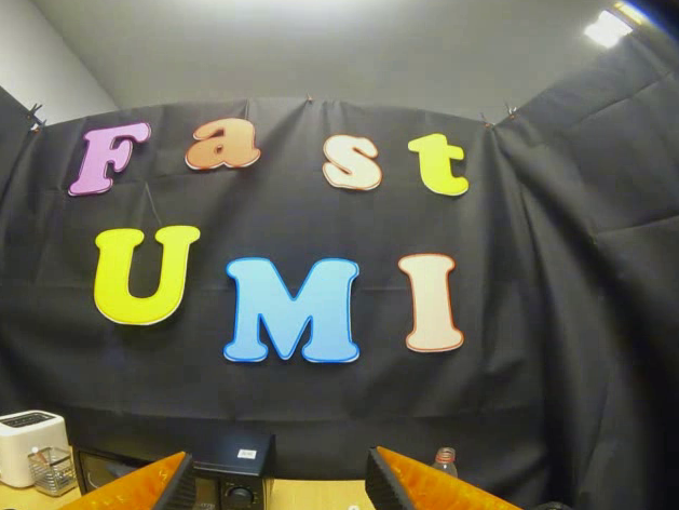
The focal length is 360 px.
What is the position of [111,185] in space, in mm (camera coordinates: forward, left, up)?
(878, 671, 275)

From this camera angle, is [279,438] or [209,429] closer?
[209,429]

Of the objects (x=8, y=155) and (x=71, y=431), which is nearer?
(x=71, y=431)

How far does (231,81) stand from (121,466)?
2.061 meters

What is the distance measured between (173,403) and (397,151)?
1023mm

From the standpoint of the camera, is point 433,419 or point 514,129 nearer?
point 433,419

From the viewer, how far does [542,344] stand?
82.7 centimetres

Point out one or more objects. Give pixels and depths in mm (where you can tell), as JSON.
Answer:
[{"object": "oven", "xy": [227, 499], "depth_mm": 354}, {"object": "small clear glass container", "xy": [51, 469]}]

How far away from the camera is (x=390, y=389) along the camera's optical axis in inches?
30.09

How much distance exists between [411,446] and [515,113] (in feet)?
4.233

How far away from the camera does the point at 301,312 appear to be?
80.5 cm

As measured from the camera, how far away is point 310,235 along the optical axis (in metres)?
0.882

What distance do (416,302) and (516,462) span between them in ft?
1.956

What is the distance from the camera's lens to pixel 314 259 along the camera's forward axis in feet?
2.816

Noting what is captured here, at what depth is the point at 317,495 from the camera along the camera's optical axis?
565 millimetres

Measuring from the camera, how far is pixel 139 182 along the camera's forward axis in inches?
35.20

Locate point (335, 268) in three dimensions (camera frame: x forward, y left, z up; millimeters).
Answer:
(854, 10, -37)

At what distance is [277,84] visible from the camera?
175.2 cm
